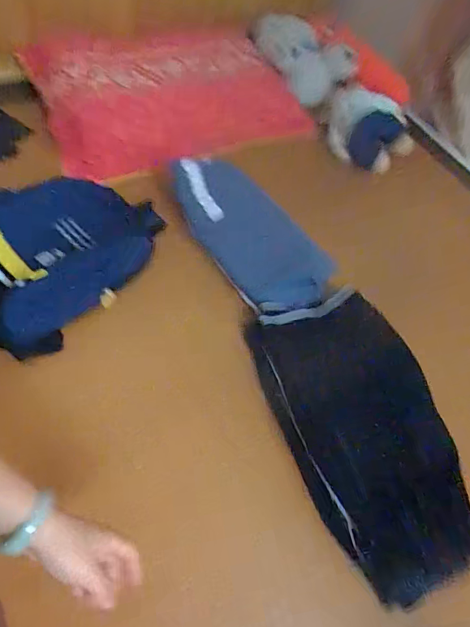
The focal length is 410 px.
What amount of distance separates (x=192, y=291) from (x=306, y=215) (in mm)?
501

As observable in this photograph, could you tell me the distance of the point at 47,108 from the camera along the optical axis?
3.138ft

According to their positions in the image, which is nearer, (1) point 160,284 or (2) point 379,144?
(1) point 160,284

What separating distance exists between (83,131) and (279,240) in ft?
1.723

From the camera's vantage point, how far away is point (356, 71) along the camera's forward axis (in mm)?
1189

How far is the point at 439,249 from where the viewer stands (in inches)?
45.35

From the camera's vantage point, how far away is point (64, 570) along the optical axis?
0.355 m

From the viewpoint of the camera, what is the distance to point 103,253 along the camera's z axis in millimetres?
814

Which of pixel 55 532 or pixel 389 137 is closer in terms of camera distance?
pixel 55 532

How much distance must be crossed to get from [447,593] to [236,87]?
3.783 feet

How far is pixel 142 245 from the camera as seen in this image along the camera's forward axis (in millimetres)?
833

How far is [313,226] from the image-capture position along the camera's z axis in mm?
1197

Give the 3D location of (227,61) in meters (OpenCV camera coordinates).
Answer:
(-0.019, -0.655, 1.062)

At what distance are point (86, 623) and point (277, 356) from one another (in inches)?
19.41

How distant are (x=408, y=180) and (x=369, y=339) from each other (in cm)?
56.3

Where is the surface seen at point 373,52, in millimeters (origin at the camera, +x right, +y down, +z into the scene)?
(395, -747, 1172)

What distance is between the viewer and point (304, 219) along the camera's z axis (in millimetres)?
1185

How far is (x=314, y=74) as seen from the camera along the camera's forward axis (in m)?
1.165

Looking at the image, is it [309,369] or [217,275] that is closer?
[309,369]

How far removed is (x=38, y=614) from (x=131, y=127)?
88.3 cm

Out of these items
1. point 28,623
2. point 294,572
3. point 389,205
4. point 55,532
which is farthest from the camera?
point 389,205

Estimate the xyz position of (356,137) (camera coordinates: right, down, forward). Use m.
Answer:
(0.306, -0.442, 1.030)

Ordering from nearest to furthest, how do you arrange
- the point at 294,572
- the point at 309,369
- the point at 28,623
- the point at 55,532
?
the point at 55,532
the point at 28,623
the point at 294,572
the point at 309,369
